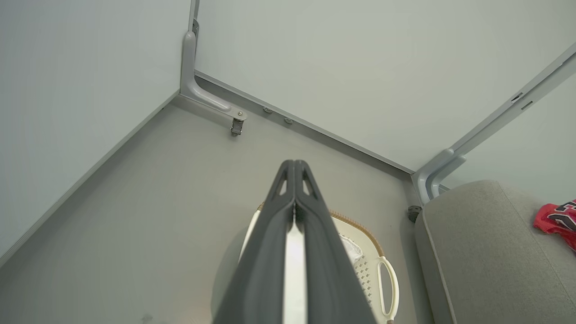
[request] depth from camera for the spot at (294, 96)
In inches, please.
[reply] Roughly 29.3 in.
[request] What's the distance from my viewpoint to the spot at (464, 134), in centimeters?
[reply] Close to 75.0 cm.
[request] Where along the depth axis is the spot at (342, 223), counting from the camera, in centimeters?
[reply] I'd estimate 49.2 cm.
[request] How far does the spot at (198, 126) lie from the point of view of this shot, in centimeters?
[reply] Somewhere near 69.0 cm.
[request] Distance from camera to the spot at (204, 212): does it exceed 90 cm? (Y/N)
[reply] N
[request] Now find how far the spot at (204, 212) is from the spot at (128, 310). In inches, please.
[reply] Around 8.8 in, point to point.
